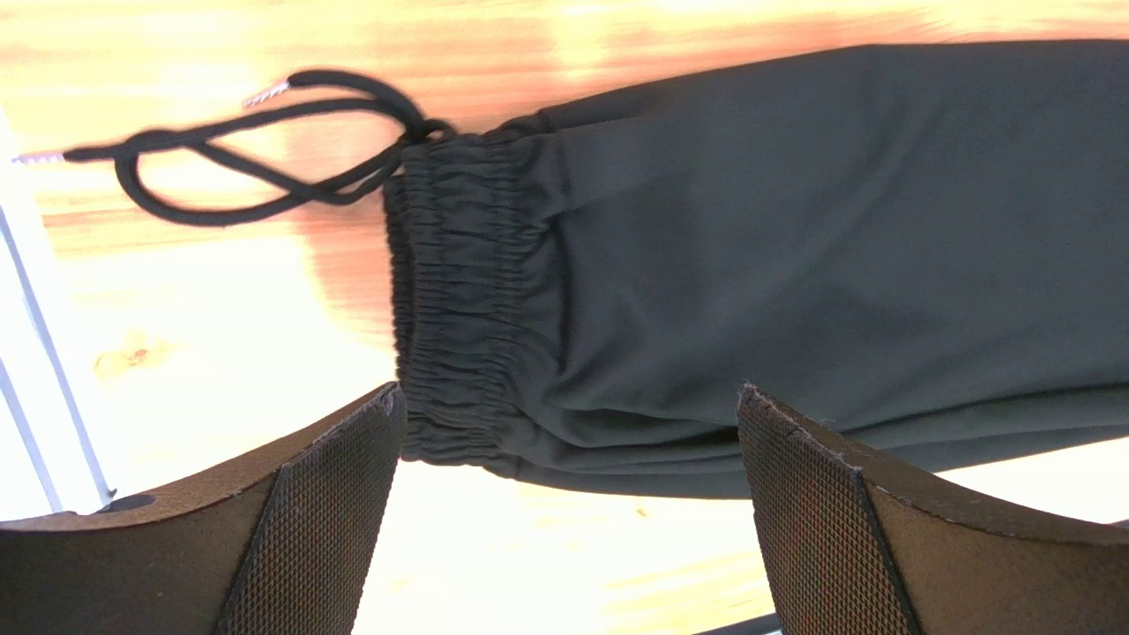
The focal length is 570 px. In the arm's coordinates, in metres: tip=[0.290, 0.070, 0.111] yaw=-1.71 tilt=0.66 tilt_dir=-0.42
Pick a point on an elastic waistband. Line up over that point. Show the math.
Elastic waistband: at (444, 305)
Where the gripper would land: (529, 326)
Offset right in the picture ≈ -0.032 m
Offset up in the picture ≈ 0.010 m
Picture right, in the arm's axes = (cos(yaw), sin(yaw)) = (cos(-1.71), sin(-1.71)) = (-0.139, -0.990)
Picture up, in the arm's axes = (-sin(yaw), cos(yaw)) = (0.990, -0.139)
Move = offset right * picture right + offset up * picture up = -0.032 * (-0.139, -0.990) + 0.010 * (0.990, -0.139) = (0.014, 0.030) m
New position = tip + move = (0.290, 0.070) + (0.014, 0.030) = (0.304, 0.100) m
Length of the move = sqrt(0.014^2 + 0.030^2) = 0.033 m
Lined up before the move (within 0.02 m)? 0.033 >= 0.02, so no
